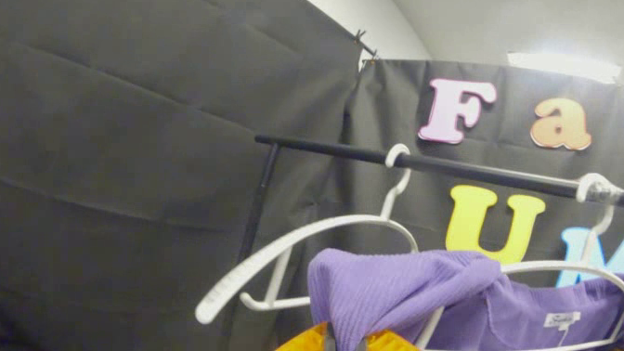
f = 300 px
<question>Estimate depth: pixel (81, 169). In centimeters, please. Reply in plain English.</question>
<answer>Pixel (81, 169) has a depth from the camera of 64.9cm.</answer>
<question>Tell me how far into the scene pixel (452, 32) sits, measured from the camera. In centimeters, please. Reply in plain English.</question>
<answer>In camera coordinates, pixel (452, 32) has a depth of 282.5cm.</answer>
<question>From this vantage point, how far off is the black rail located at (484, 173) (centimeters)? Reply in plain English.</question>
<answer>The z-distance from the camera to the black rail located at (484, 173) is 27.4cm.</answer>
